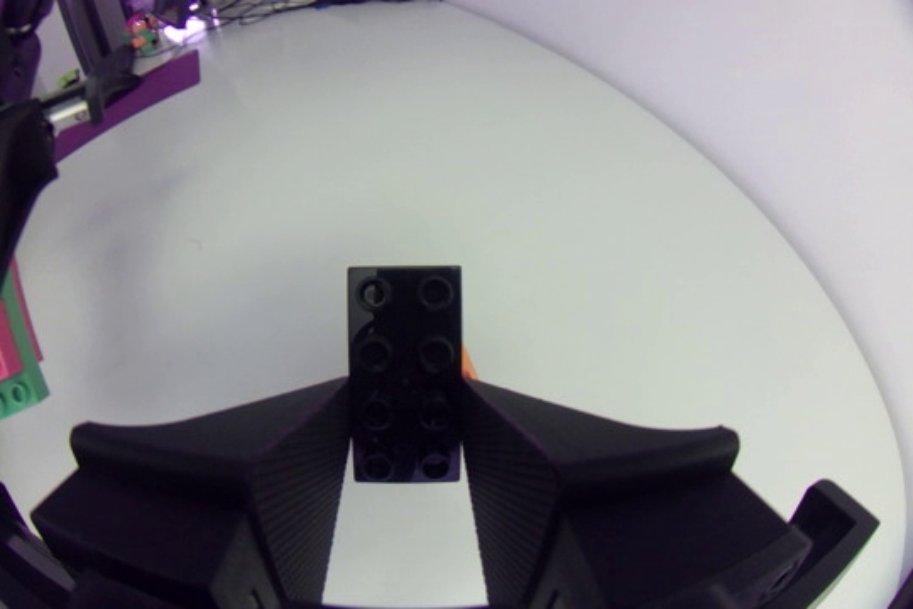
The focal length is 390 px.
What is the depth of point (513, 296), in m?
0.254
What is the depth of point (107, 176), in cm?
36.8
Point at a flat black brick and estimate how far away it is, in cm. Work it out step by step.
Location: (404, 367)
Edge pixels: (349, 375), (462, 373)
Size in the image = √((462 - 349)² + (375 - 373)²) = 113 px
True size ≈ 3.1 cm
Distance from the camera = focal length · true size / size in the image = 390 · 3.1 / 113 = 10.7 cm
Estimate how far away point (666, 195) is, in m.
0.316
